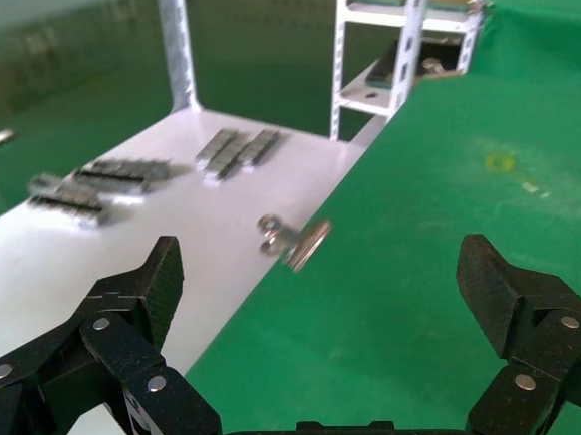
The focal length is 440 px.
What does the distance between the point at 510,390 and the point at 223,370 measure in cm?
28.0

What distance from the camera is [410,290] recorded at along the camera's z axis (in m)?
0.391

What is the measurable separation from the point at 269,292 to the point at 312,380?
0.301 ft

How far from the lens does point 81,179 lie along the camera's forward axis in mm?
691

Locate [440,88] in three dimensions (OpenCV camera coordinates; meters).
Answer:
(0.239, -0.207, 0.699)

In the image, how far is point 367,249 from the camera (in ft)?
1.412

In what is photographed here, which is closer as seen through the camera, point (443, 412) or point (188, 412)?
point (188, 412)

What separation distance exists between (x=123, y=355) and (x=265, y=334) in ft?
0.887

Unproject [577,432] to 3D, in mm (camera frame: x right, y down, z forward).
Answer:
(193, 145, 292)

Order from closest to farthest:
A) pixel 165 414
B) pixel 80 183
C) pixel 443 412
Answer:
1. pixel 165 414
2. pixel 443 412
3. pixel 80 183

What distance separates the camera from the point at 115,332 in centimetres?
10.4

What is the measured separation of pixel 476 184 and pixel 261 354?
0.324 m

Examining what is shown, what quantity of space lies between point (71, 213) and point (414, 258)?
482 millimetres

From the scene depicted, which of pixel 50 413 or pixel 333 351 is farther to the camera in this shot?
pixel 333 351

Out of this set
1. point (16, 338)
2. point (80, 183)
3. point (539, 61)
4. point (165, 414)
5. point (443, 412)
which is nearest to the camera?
point (165, 414)

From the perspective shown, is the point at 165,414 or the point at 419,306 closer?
the point at 165,414

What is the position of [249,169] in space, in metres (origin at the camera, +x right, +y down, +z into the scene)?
(-0.070, -0.080, 0.738)

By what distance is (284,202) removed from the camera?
0.669 meters

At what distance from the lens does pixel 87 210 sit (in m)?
0.632

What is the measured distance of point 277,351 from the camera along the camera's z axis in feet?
1.136

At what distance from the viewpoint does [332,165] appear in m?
0.750

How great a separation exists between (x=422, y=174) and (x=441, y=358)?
250 millimetres

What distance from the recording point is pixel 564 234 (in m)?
0.444
